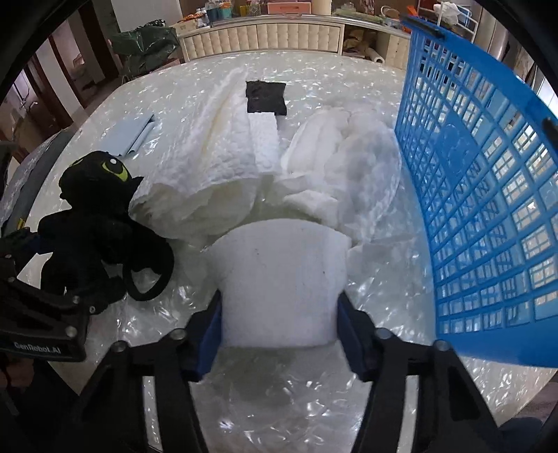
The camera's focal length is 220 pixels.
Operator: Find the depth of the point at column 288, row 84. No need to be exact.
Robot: About 22 centimetres
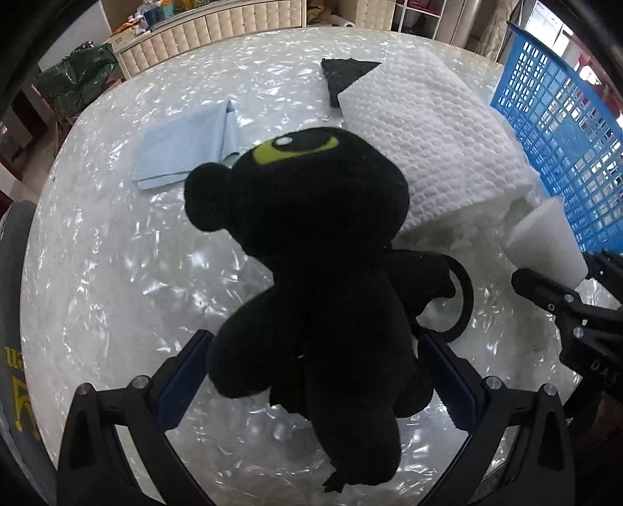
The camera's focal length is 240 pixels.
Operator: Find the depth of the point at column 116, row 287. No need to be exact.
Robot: About 12 centimetres
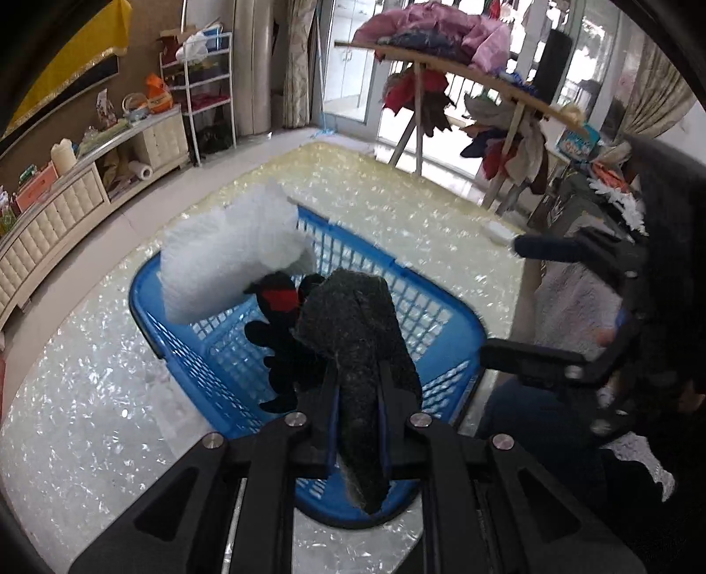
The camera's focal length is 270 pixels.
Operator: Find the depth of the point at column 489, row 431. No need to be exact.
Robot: About 24 centimetres
